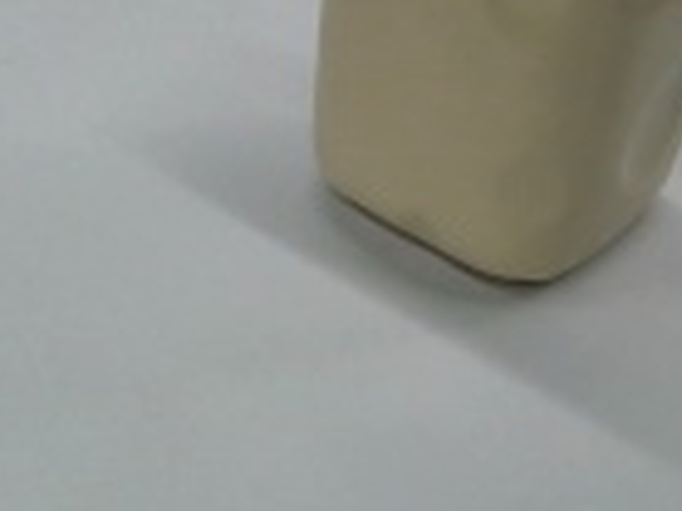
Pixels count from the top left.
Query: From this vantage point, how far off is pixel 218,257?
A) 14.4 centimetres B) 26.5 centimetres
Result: B
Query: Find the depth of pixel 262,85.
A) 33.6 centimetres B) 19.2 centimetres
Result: A
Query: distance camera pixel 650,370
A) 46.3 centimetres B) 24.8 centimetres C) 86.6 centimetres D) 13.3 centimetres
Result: B
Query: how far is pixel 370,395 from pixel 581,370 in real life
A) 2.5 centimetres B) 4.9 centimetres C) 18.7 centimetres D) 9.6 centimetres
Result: B
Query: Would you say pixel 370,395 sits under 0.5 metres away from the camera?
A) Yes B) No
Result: A
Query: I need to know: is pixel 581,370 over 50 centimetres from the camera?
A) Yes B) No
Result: B
